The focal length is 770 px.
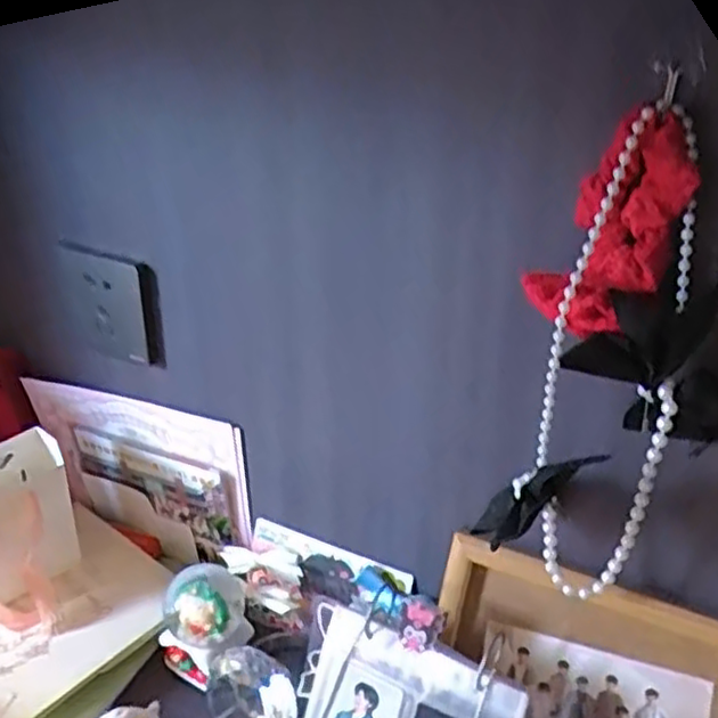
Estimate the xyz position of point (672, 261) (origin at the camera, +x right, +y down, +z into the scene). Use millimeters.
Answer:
(162, -50, 397)

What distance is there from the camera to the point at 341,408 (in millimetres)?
600

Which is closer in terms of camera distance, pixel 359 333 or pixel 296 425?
pixel 359 333

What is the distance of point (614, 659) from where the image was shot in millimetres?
517

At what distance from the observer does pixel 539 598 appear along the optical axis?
532mm

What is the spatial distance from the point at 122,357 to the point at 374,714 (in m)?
0.338

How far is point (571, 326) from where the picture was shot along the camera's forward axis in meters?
0.394

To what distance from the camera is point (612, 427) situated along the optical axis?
1.516 feet

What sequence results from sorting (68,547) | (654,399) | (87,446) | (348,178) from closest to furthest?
(654,399) → (348,178) → (68,547) → (87,446)

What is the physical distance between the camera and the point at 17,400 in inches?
27.26

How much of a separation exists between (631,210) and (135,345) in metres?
0.416

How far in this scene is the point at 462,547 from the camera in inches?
21.31

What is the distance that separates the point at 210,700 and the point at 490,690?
0.242 meters

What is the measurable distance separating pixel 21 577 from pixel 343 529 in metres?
0.265

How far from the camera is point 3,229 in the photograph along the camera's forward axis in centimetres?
55.7

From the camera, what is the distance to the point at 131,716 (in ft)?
1.731

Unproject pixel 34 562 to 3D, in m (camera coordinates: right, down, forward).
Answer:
(-0.259, 0.162, 0.612)

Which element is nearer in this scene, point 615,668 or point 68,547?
point 615,668

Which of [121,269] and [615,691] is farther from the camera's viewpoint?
[121,269]

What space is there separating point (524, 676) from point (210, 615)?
0.244 meters

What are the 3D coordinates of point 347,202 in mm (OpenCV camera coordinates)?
(-7, -98, 478)

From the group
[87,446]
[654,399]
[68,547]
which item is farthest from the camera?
[87,446]

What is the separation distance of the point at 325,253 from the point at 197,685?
1.178 ft
